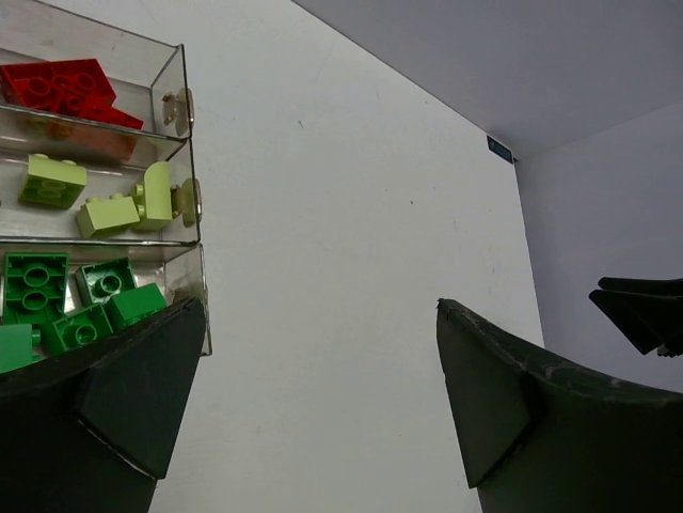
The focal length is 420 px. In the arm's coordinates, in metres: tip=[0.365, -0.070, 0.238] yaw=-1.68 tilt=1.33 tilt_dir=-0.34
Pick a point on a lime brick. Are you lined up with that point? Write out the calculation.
Lime brick: at (56, 184)
Where the gripper would land if lowered vertically: (116, 361)
Error right in the image ≈ -0.068 m
Error up in the image ≈ 0.101 m
Image right, in the arm's axes = (cos(yaw), sin(yaw)) = (cos(-1.68), sin(-1.68)) = (-0.109, -0.994)
Image up, in the arm's axes = (-sin(yaw), cos(yaw)) = (0.994, -0.109)
Move = error right × image right + error up × image up = -0.068 × (-0.109, -0.994) + 0.101 × (0.994, -0.109) = (0.108, 0.057) m
Target = tip + move = (0.365, -0.070) + (0.108, 0.057) = (0.473, -0.013) m
Length of the move = √(0.108² + 0.057²) = 0.122 m
Lined up (within 0.02 m)? 0.122 ≥ 0.02, so no
